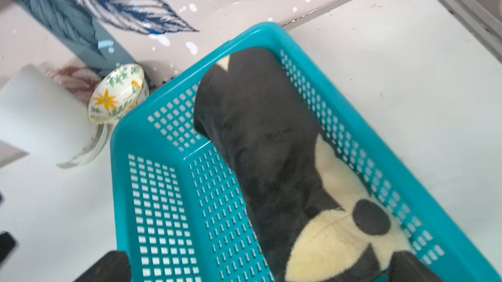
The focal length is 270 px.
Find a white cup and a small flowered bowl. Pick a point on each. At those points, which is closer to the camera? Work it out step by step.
White cup: pixel (39, 118), depth ≈ 40.2 cm
Small flowered bowl: pixel (117, 94), depth ≈ 49.3 cm
Comparison: 40.2 < 49.3
Answer: white cup
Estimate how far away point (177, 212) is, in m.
0.35
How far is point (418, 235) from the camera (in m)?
0.21
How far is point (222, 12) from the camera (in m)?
0.49
